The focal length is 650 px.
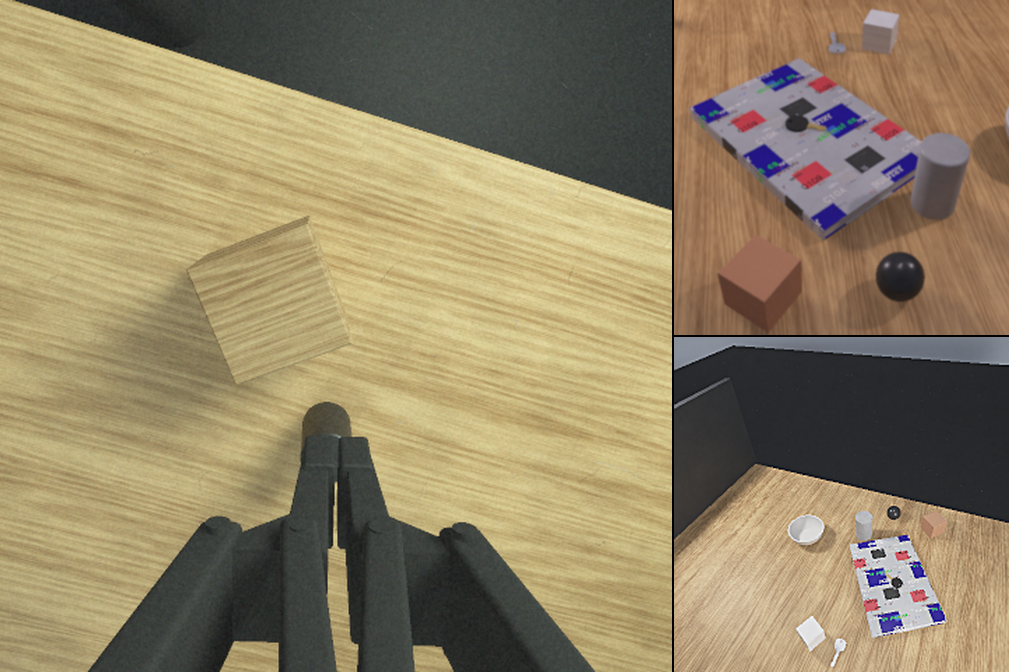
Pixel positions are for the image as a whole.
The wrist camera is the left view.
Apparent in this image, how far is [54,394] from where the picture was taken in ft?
1.001

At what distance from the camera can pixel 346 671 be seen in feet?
1.138

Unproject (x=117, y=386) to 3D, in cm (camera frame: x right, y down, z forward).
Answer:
(-10.3, 2.3, 30.5)

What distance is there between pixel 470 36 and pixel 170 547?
929 millimetres

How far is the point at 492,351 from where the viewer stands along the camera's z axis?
12.03 inches

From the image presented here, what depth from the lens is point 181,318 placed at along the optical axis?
298 mm

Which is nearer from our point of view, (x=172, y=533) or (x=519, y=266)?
(x=519, y=266)

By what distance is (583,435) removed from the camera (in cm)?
31.7

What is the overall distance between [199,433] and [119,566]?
8.4 cm

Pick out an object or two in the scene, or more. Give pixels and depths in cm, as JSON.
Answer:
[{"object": "cube", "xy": [270, 302], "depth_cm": 24.7}]

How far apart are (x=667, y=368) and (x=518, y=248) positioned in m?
0.093

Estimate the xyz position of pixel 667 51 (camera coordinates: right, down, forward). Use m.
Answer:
(0.512, -0.441, 1.018)

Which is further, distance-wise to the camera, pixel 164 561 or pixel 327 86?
pixel 327 86

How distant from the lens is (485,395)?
311 millimetres

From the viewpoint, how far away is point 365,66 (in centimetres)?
101.1

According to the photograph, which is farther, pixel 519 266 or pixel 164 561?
pixel 164 561

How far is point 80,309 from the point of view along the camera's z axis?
11.63 inches

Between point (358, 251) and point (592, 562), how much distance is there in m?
0.199
